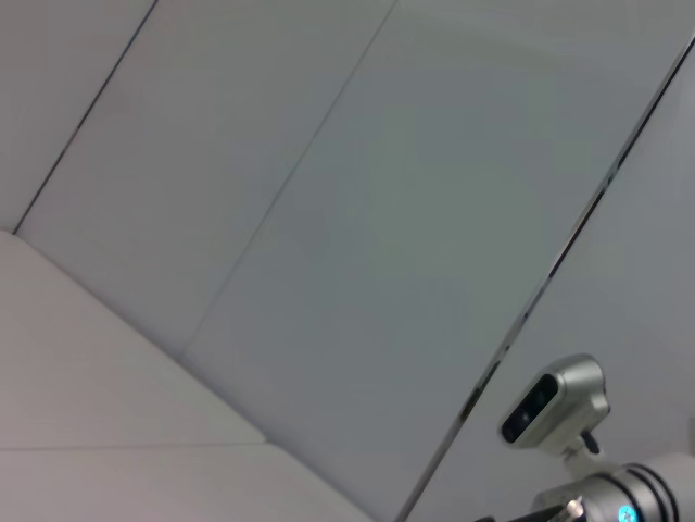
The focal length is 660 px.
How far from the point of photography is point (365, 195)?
910 mm

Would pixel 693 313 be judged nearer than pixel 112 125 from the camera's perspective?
Yes

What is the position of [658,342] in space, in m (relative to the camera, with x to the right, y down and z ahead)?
(0.355, 0.085, 0.746)

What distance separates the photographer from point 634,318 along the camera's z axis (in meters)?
0.760

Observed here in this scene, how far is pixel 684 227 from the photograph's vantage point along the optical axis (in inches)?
30.01

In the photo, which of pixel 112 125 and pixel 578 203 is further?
pixel 112 125

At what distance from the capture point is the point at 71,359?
0.722 meters

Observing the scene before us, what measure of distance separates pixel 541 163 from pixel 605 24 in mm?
192

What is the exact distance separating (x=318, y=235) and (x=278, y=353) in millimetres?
173

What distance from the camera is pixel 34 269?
970mm

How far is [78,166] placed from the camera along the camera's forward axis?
1091 mm

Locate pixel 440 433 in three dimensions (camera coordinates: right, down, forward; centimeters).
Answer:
(12.1, 20.4, 80.7)

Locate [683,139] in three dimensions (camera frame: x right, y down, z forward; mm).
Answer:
(401, -148, 782)

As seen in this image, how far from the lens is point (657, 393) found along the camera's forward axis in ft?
2.414

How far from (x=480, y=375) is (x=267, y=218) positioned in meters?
0.376

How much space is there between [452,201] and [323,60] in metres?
0.299

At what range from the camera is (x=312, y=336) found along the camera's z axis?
0.894 meters

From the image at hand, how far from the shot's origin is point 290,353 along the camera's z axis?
2.954 ft

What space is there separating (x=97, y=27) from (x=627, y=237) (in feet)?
2.735

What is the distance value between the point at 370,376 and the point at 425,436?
101mm

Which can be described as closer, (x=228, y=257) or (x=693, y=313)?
(x=693, y=313)
